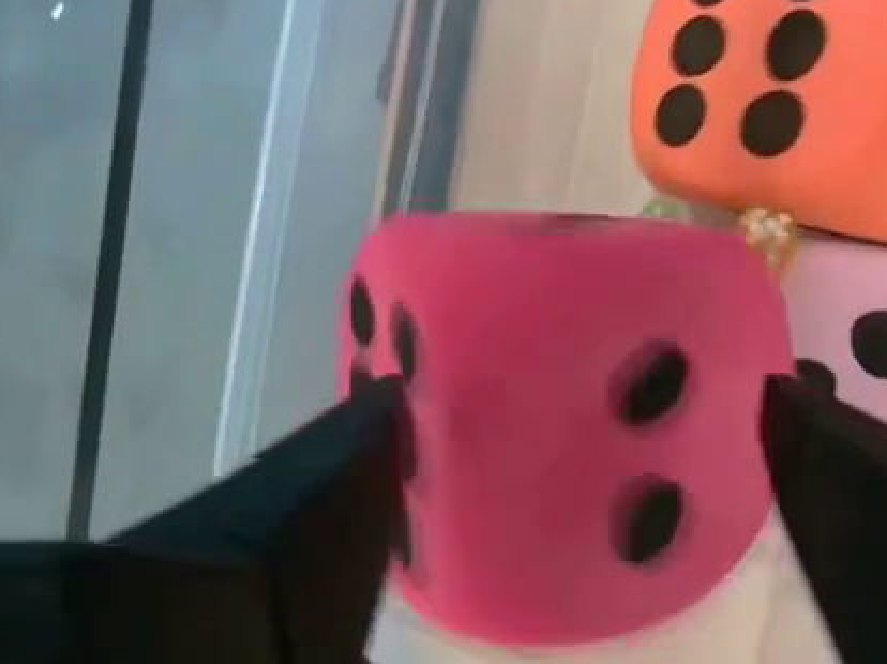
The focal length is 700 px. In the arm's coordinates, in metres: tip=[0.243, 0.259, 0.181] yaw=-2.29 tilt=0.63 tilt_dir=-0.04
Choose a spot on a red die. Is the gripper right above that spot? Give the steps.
Red die: pixel (551, 418)
Where the gripper would land: (575, 405)
Error right in the image ≈ -0.001 m
Error up in the image ≈ -0.002 m
Image right, in the arm's axes = (cos(yaw), sin(yaw)) = (cos(-2.29), sin(-2.29)) = (-0.659, -0.752)
Image up, in the arm's axes = (-sin(yaw), cos(yaw)) = (0.752, -0.659)
Move = error right * image right + error up * image up = -0.001 * (-0.659, -0.752) + (-0.002) * (0.752, -0.659) = (-0.001, 0.002) m
New position = tip + move = (0.243, 0.259) + (-0.001, 0.002) = (0.242, 0.261) m
Distance to move = sqrt((-0.001)^2 + 0.002^2) = 0.002 m
Lined up (within 0.02 m)? 0.002 < 0.02, so yes
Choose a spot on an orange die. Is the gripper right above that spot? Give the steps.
Orange die: pixel (830, 65)
Where the gripper would land: (575, 405)
Error right in the image ≈ 0.041 m
Error up in the image ≈ 0.079 m
Image right, in the arm's axes = (cos(yaw), sin(yaw)) = (cos(-2.29), sin(-2.29)) = (-0.659, -0.752)
Image up, in the arm's axes = (-sin(yaw), cos(yaw)) = (0.752, -0.659)
Move = error right * image right + error up * image up = 0.041 * (-0.659, -0.752) + 0.079 * (0.752, -0.659) = (0.032, -0.083) m
New position = tip + move = (0.243, 0.259) + (0.032, -0.083) = (0.275, 0.176) m
Distance to move = sqrt(0.032^2 + (-0.083)^2) = 0.089 m
Lined up (within 0.02 m)? 0.089 >= 0.02, so no
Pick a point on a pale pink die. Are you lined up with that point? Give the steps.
Pale pink die: pixel (883, 356)
Where the gripper would land: (575, 405)
Error right in the image ≈ 0.049 m
Error up in the image ≈ 0.009 m
Image right, in the arm's axes = (cos(yaw), sin(yaw)) = (cos(-2.29), sin(-2.29)) = (-0.659, -0.752)
Image up, in the arm's axes = (-sin(yaw), cos(yaw)) = (0.752, -0.659)
Move = error right * image right + error up * image up = 0.049 * (-0.659, -0.752) + 0.009 * (0.752, -0.659) = (-0.026, -0.043) m
New position = tip + move = (0.243, 0.259) + (-0.026, -0.043) = (0.217, 0.216) m
Distance to move = sqrt((-0.026)^2 + (-0.043)^2) = 0.050 m
Lined up (within 0.02 m)? 0.050 >= 0.02, so no
